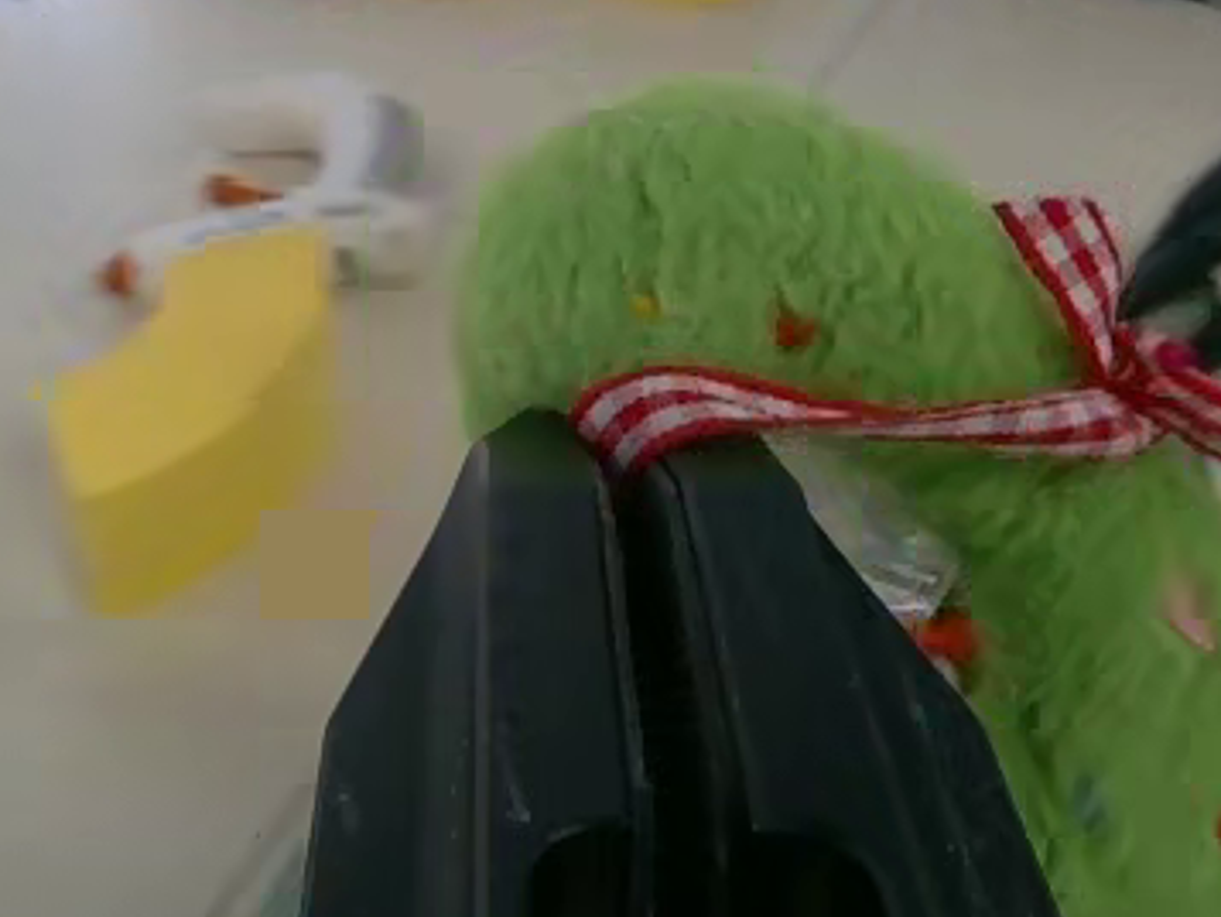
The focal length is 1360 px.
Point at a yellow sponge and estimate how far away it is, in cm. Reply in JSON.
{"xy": [186, 432], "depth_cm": 35.8}
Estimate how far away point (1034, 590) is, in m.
0.11
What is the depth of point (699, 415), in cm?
9.7
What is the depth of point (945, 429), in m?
0.11
